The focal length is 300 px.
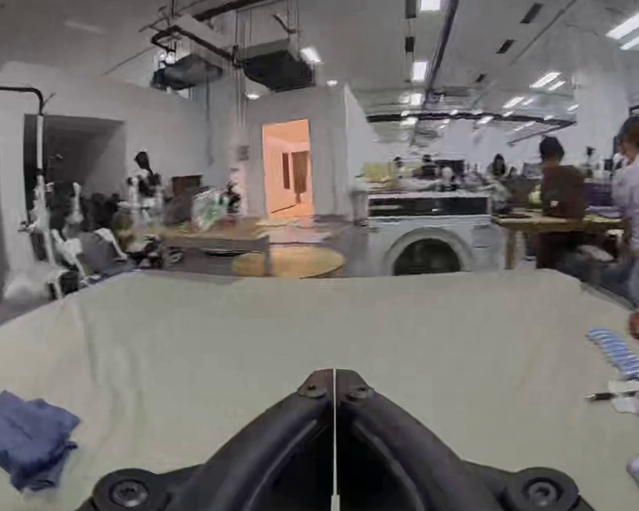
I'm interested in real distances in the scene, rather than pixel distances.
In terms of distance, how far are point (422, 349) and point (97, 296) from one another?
113.6 cm

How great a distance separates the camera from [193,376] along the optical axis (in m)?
0.524

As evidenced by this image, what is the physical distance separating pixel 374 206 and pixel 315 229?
4530 mm

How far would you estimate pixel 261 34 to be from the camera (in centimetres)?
580.5

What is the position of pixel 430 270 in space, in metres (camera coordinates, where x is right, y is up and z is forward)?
(0.545, -0.079, 1.388)

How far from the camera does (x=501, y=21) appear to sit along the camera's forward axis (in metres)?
4.847

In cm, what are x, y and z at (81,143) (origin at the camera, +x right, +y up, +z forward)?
(-442.6, 199.5, 405.4)

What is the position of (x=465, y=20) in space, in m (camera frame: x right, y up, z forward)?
(3.607, 5.857, 5.194)

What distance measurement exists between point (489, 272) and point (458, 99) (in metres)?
7.828

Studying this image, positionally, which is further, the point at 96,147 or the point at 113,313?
the point at 96,147

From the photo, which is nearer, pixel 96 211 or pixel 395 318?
pixel 395 318

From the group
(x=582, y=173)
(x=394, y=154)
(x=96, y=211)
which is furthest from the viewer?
(x=394, y=154)

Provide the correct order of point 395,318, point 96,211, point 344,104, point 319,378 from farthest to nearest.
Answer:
point 344,104 → point 96,211 → point 395,318 → point 319,378

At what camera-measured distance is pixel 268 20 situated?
18.234 ft

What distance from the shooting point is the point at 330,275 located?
5.943 ft

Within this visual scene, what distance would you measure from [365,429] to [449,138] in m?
8.394

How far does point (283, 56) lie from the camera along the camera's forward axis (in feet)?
14.736

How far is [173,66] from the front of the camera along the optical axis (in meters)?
4.467

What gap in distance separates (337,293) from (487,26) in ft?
27.615

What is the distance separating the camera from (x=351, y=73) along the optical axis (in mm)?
6739

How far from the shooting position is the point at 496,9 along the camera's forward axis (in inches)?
178.46

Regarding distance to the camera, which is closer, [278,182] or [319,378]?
[319,378]

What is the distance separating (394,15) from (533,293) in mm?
7599
